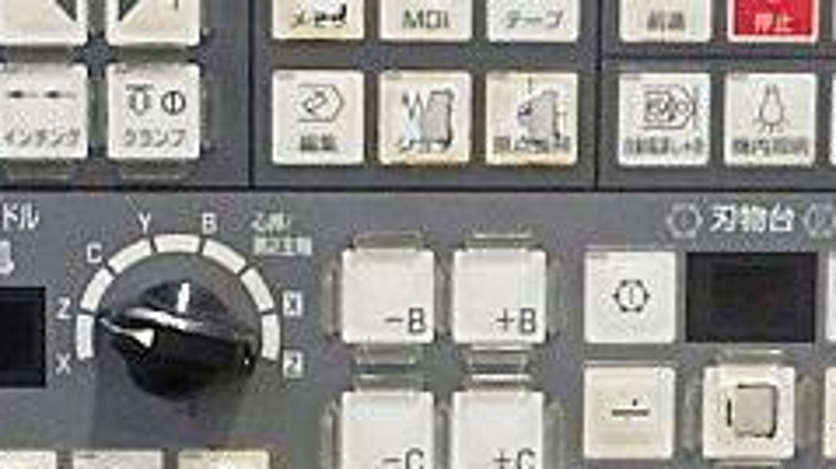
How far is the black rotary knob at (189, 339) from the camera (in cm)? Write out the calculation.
Edge pixels: (109, 336), (258, 337)
Actual size ≈ 3.0 cm
Size in pixels = √((258 - 109)² + (337 - 336)²) = 149 px
Focal length ≈ 1810 px
Depth = focal length · actual size / size in pixels = 1810 · 3.0 / 149 = 36.4 cm
